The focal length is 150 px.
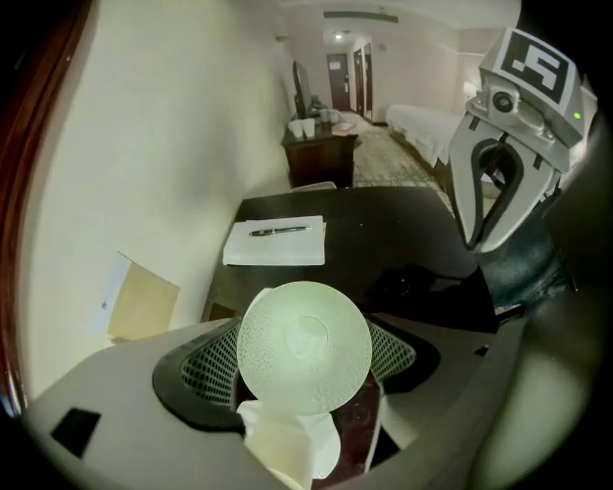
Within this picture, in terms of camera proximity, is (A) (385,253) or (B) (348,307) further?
(A) (385,253)

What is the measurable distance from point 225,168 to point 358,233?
1.196 ft

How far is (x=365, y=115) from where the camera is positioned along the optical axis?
9.758ft

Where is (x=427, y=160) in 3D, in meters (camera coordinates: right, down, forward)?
(1.517, -1.041, 1.412)

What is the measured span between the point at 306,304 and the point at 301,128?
105.5 centimetres

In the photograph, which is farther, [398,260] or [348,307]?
[398,260]

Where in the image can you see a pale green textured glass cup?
[304, 345]

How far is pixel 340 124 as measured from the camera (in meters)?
0.80

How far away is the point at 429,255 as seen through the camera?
233 millimetres

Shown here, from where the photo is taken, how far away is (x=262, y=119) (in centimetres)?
56.1

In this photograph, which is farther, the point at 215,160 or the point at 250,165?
the point at 250,165

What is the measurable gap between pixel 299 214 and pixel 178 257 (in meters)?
0.25

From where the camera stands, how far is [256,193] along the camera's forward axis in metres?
0.51

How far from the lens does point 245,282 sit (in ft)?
0.83

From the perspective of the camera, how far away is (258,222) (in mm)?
329

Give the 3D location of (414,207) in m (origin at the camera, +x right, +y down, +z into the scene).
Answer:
(0.254, -0.086, 0.301)

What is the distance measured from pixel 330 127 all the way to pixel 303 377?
3.950 ft

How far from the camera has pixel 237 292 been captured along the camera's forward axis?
0.24 metres
